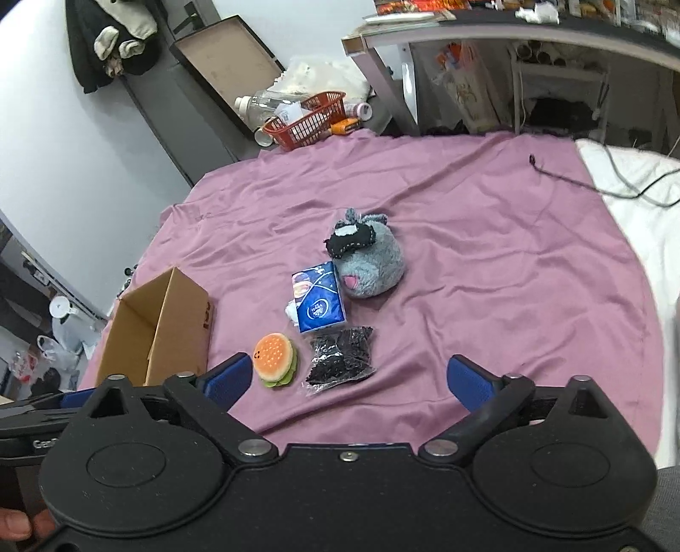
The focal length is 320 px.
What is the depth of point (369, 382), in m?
0.300
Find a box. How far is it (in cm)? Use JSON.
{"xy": [159, 336], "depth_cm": 32.8}
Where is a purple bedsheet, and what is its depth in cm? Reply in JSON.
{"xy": [522, 277], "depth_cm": 31.8}
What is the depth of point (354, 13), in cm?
74.0
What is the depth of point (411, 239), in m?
0.411
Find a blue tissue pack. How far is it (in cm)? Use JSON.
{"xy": [319, 307], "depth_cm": 32.9}
